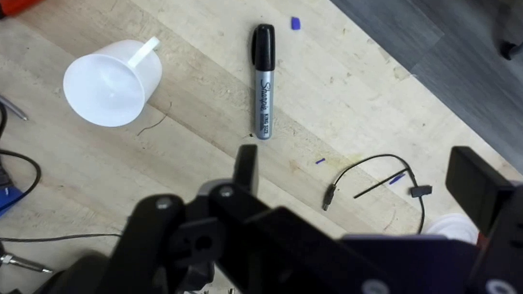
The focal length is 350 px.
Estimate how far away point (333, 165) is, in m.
0.48
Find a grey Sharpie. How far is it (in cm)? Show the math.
Position in the image: (263, 39)
Endpoints: (263, 24), (263, 139)
Size in pixels = 139 - 24 = 115 px
Real size: about 13.7 cm
Depth = focal length * real size / size in pixels = 350 * 13.7 / 115 = 41.7 cm
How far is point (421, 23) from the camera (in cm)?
135.0
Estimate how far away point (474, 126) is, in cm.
153.9
